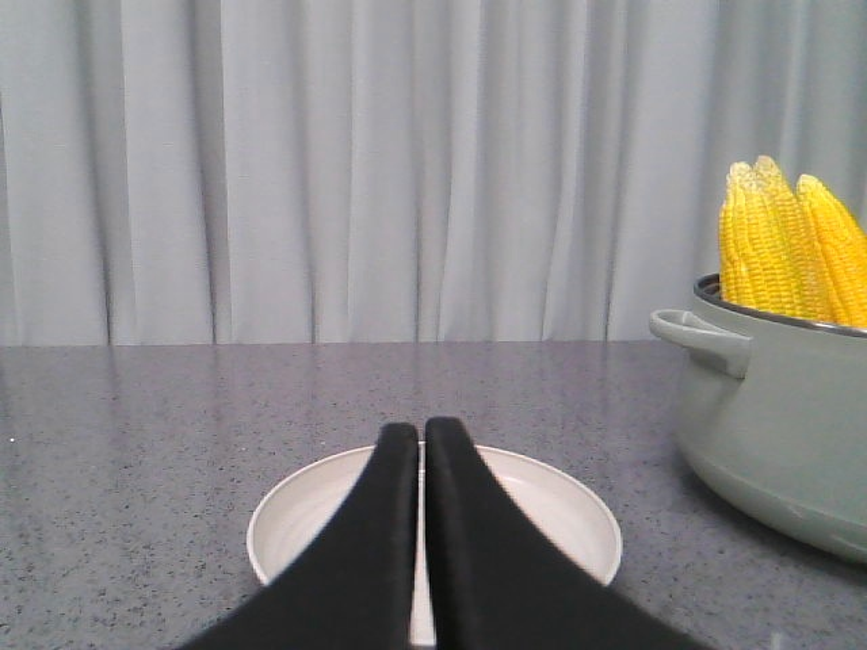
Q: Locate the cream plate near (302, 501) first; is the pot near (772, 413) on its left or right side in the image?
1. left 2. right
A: 2.
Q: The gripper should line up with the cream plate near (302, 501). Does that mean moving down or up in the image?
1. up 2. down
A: 2.
